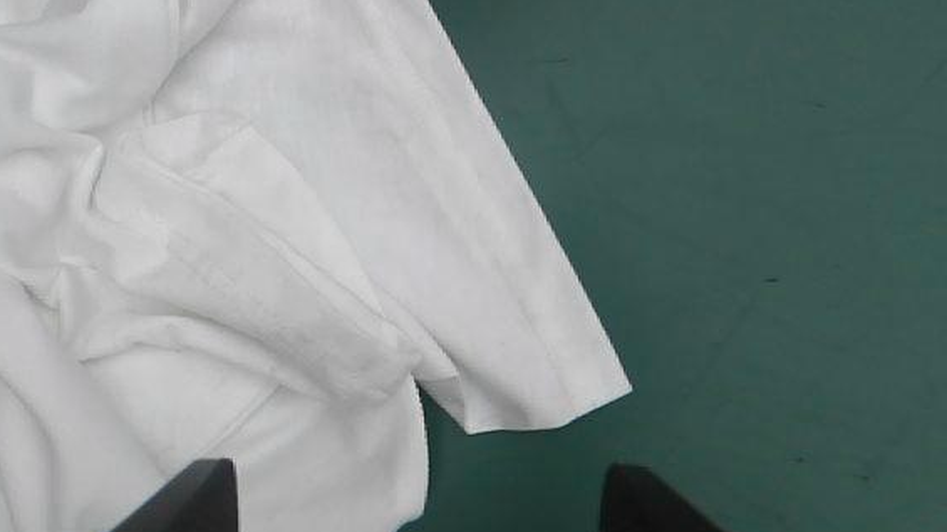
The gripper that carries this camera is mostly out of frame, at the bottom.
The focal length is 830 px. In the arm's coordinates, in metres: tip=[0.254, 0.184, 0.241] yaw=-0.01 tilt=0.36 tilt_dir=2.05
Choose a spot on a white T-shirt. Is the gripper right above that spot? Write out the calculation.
White T-shirt: at (203, 200)
Where the gripper would land: (490, 383)
Offset right in the picture ≈ -0.091 m
Offset up in the picture ≈ 0.056 m
Picture right, in the arm's axes = (cos(yaw), sin(yaw)) = (cos(-0.01), sin(-0.01)) = (1.000, -0.010)
Picture up, in the arm's axes = (-sin(yaw), cos(yaw)) = (0.010, 1.000)
Move = offset right × picture right + offset up × picture up = -0.091 × (1.000, -0.010) + 0.056 × (0.010, 1.000) = (-0.090, 0.057) m
Target = tip + move = (0.254, 0.184) + (-0.090, 0.057) = (0.164, 0.241) m
Distance to move = √((-0.090)² + 0.057²) = 0.107 m
Lined up (within 0.02 m)? 0.107 ≥ 0.02, so no
